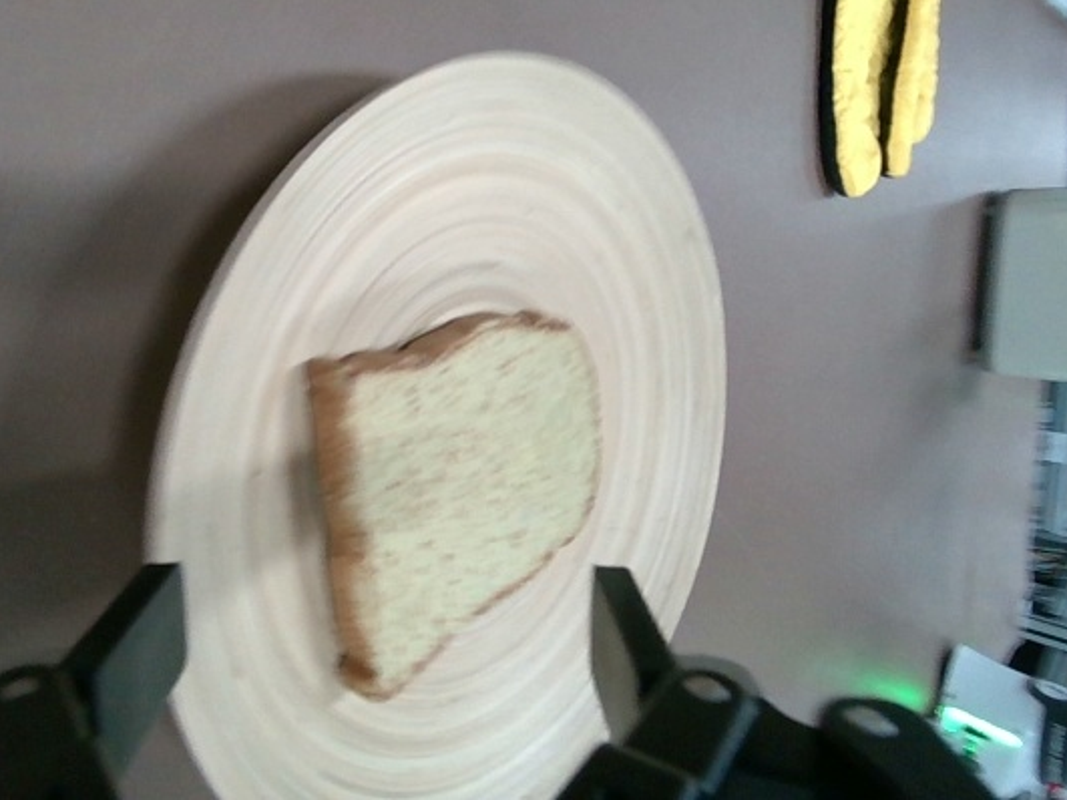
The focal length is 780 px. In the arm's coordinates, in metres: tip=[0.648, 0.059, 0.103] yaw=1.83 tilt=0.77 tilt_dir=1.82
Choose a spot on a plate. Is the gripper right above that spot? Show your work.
Plate: pixel (471, 177)
Spot straight below the gripper: (215, 535)
Gap right in the picture ~ 0.108 m
Gap up in the picture ~ 0.104 m
Picture right, in the arm's axes = (cos(yaw), sin(yaw)) = (cos(1.83), sin(1.83)) = (-0.256, 0.967)
Picture up, in the arm's axes = (-sin(yaw), cos(yaw)) = (-0.967, -0.256)
Move = gap right * picture right + gap up * picture up = 0.108 * (-0.256, 0.967) + 0.104 * (-0.967, -0.256) = (-0.128, 0.078) m
Target = tip + move = (0.648, 0.059) + (-0.128, 0.078) = (0.520, 0.137) m
Length of the move = sqrt((-0.128)**2 + 0.078**2) = 0.150 m
Lined up (within 0.02 m)? 0.150 >= 0.02, so no
